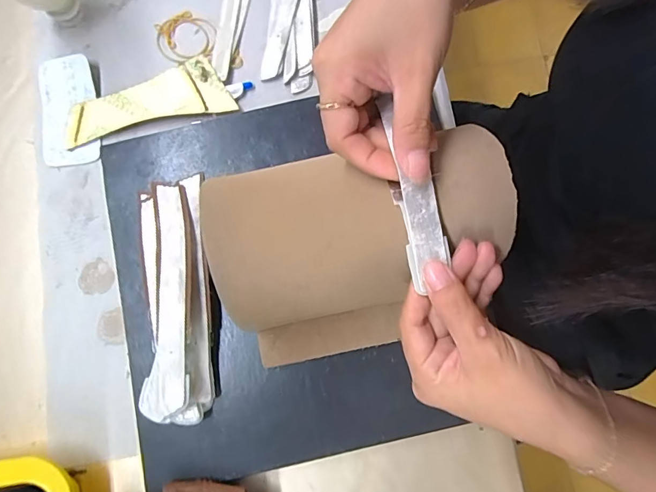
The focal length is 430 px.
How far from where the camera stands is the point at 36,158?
0.413m

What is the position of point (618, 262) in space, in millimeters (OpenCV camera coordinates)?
(142, 8, 201)

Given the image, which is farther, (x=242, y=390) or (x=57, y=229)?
(x=57, y=229)

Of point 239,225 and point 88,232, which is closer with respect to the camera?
point 239,225

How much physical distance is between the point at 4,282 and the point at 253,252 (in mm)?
289

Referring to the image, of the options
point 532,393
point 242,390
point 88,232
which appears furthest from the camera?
point 88,232

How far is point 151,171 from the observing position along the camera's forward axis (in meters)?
0.384

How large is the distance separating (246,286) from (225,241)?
0.028 metres

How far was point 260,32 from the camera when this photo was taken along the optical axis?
0.426 metres

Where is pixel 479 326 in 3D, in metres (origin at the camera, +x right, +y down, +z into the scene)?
(0.081, 0.043, 0.223)

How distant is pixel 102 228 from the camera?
1.305 feet

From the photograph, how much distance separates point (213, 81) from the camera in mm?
411

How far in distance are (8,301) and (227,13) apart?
13.26 inches

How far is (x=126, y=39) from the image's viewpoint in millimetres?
436

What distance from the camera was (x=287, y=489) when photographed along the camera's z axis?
0.359 meters

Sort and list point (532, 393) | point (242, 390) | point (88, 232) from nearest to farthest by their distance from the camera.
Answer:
point (532, 393), point (242, 390), point (88, 232)

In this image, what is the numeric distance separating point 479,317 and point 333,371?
0.164 metres

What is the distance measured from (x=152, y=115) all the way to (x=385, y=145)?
0.264 meters

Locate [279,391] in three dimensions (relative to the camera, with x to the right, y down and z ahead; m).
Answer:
(-0.039, 0.119, 0.352)

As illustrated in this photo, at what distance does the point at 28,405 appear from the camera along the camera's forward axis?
0.378m

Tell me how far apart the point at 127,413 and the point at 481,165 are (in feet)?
1.126

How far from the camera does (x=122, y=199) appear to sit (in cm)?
38.0

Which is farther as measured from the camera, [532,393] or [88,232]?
[88,232]
